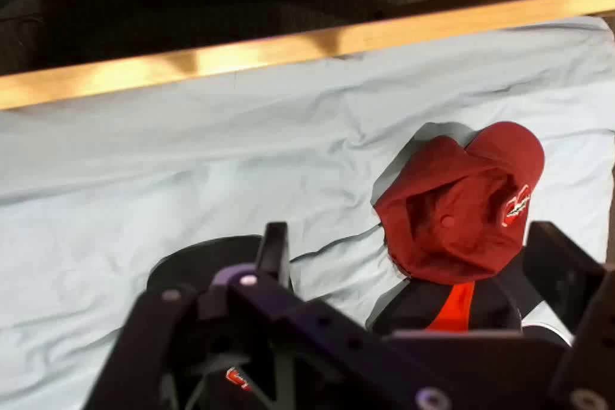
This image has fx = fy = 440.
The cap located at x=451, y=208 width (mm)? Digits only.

174

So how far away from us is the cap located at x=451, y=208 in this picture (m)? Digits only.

0.486

